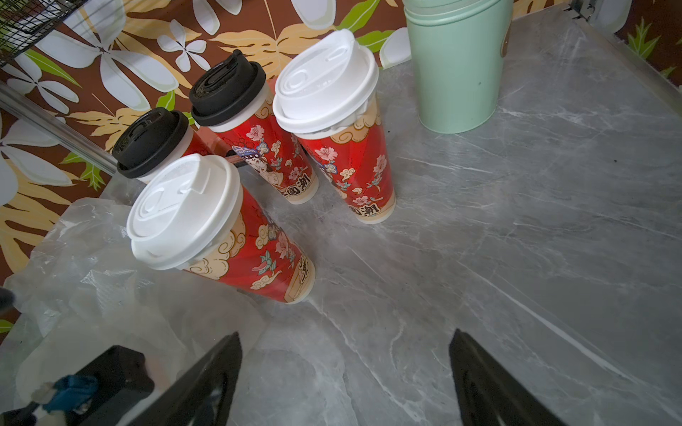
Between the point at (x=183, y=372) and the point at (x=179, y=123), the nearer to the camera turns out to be the point at (x=179, y=123).
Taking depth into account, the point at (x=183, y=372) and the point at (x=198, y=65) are 546mm apart.
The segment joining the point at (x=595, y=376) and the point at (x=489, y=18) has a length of 295mm.
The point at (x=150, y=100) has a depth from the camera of 594mm.
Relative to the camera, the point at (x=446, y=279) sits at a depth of 246mm.
